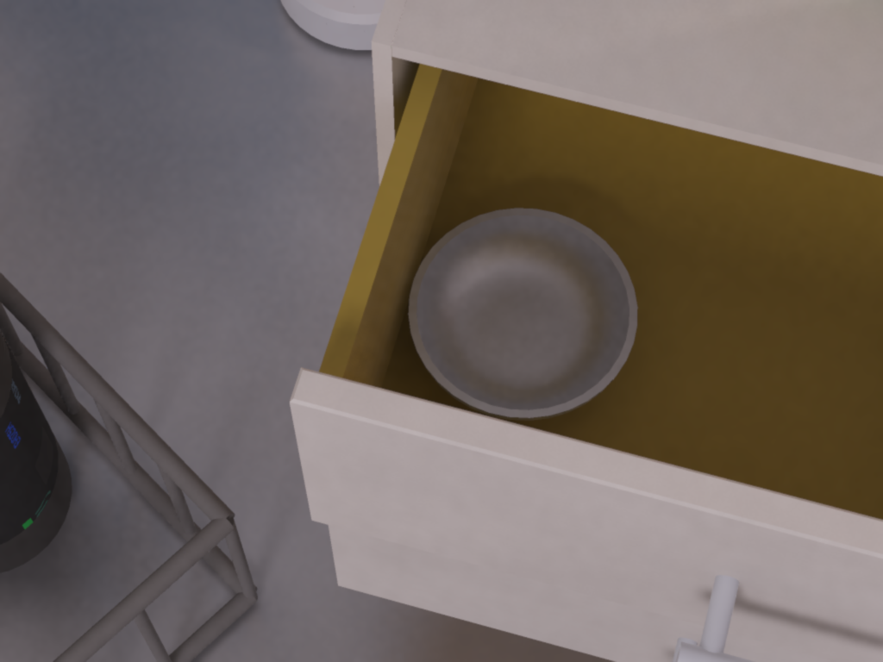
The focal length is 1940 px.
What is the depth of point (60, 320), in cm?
103.9
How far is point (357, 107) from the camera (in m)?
1.09
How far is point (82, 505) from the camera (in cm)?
99.8
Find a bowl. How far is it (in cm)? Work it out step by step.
Pixel: (522, 314)
Edge pixels: (409, 314), (636, 314)
Apparent span = 636 − 409 = 227 px
Real span ≈ 8.4 cm
Distance = focal length × real span ÷ apparent span = 1940 × 8.4 ÷ 227 = 71.8 cm
